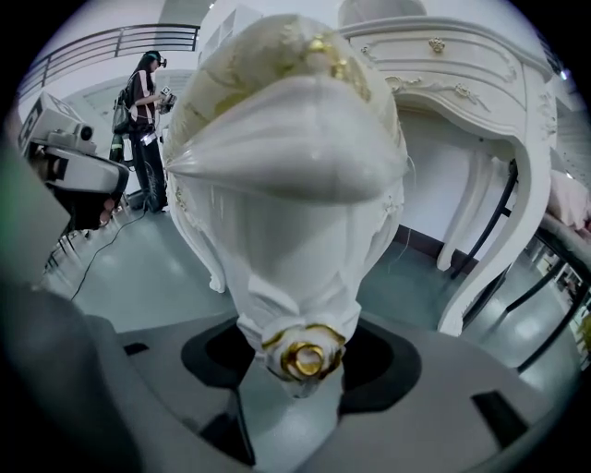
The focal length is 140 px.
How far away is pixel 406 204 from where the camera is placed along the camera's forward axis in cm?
58.4

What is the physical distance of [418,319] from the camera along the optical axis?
0.34 m

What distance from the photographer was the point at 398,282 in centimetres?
46.5

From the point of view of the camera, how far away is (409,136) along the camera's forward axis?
1.388 feet

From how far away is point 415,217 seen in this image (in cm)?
58.0

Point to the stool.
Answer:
[285,139]

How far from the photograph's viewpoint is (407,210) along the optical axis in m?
0.59

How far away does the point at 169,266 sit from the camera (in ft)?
1.45

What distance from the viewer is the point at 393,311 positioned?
1.229ft
